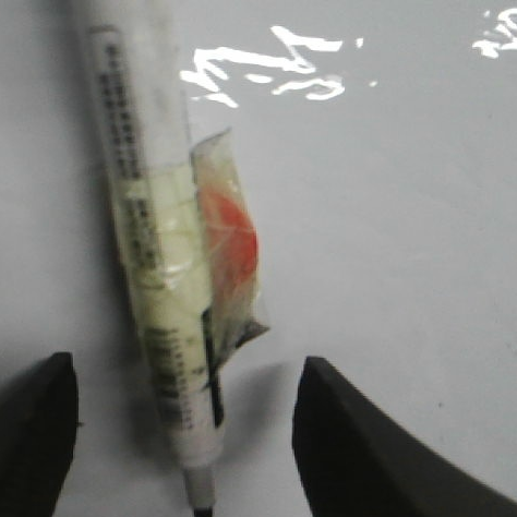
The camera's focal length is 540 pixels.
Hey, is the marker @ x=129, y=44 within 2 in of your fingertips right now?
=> nope
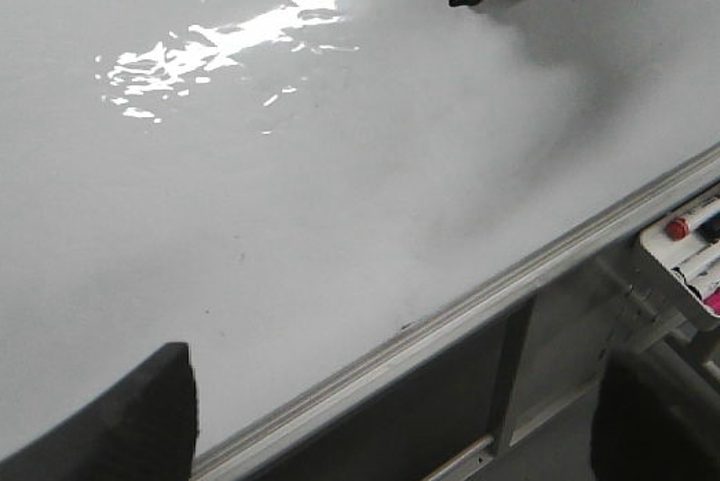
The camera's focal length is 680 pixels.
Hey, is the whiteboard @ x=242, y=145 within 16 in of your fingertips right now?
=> yep
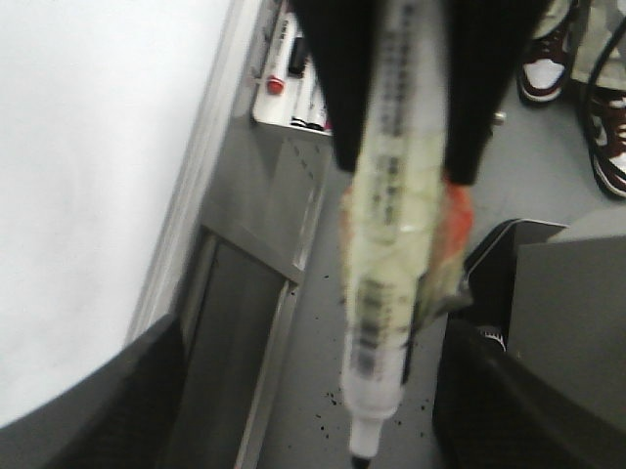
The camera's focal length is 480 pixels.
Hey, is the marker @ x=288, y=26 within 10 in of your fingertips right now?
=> nope
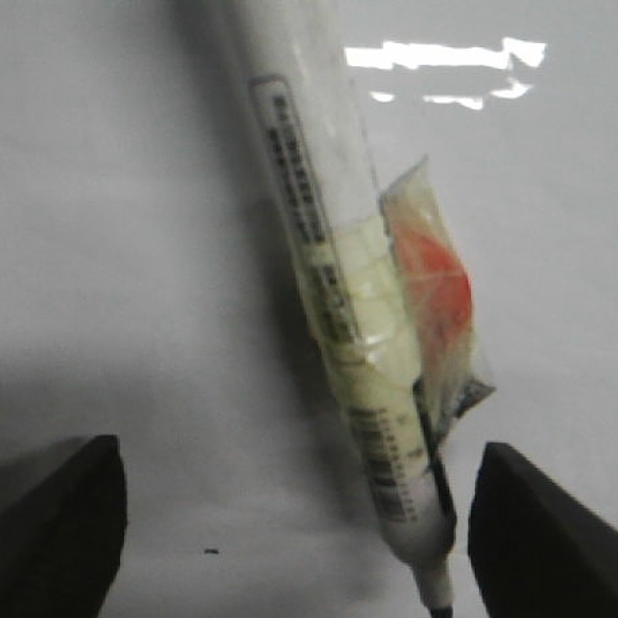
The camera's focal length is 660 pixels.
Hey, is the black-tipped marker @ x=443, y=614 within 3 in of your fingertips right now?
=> yep
